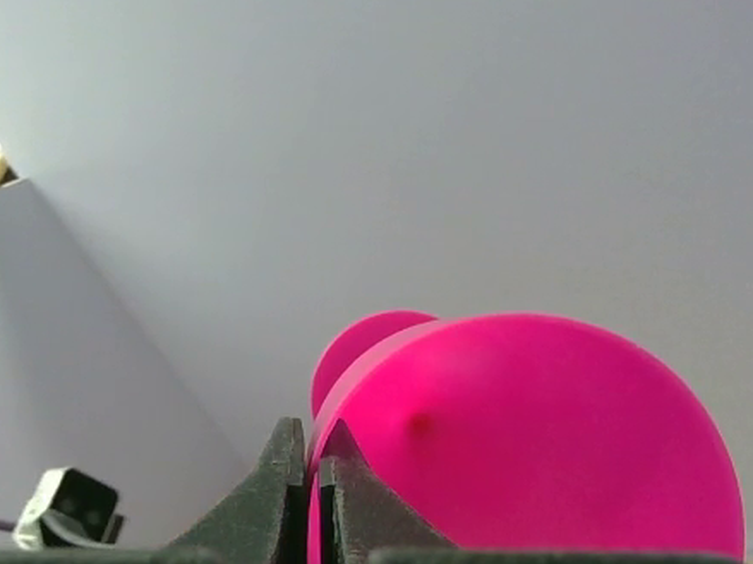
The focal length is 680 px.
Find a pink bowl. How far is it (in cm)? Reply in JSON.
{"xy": [525, 429], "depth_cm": 16.5}
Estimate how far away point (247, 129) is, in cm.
83.0
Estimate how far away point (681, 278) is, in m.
0.67
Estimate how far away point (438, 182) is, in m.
0.74
